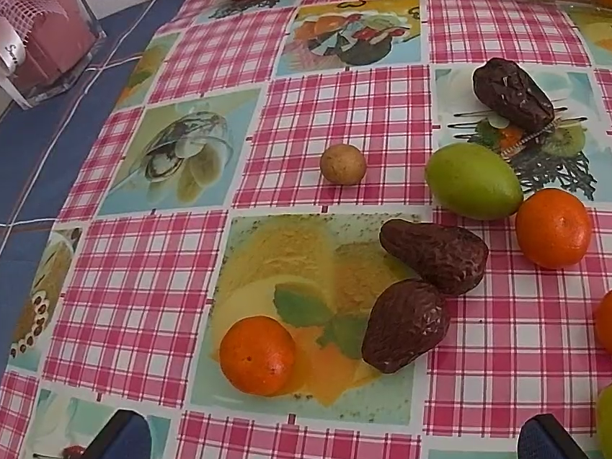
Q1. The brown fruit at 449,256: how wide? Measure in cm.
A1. Around 2.6 cm across.

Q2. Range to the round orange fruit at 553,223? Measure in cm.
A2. 18.2 cm.

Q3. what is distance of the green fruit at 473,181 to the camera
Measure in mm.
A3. The camera is 202 mm from the green fruit at 473,181.

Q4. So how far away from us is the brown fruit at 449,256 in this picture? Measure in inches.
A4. Depth: 7.4 in.

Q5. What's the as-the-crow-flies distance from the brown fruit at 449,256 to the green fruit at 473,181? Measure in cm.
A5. approx 4.3 cm

